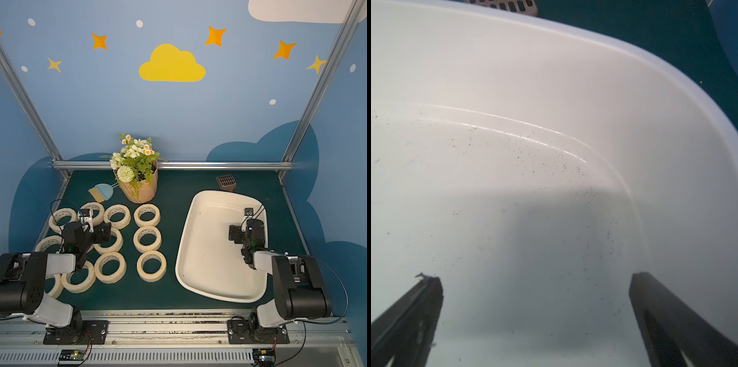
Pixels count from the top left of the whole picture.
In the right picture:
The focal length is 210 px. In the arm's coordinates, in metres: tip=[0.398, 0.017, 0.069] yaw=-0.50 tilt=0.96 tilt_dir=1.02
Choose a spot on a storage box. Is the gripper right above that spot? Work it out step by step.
Storage box: at (525, 79)
Where the gripper would land: (527, 295)
Error right in the picture ≈ -0.007 m
Error up in the picture ≈ 0.121 m
Picture right, in the arm's axes = (cos(yaw), sin(yaw)) = (cos(-0.50), sin(-0.50)) = (0.878, -0.479)
Picture up, in the arm's axes = (-sin(yaw), cos(yaw)) = (0.479, 0.878)
Move = error right × picture right + error up × picture up = -0.007 × (0.878, -0.479) + 0.121 × (0.479, 0.878) = (0.052, 0.110) m
Goal = tip + move = (0.398, 0.017) + (0.052, 0.110) = (0.450, 0.127) m
Length of the move = √(0.052² + 0.110²) = 0.122 m
Lined up (within 0.02 m)? 0.122 ≥ 0.02, so no
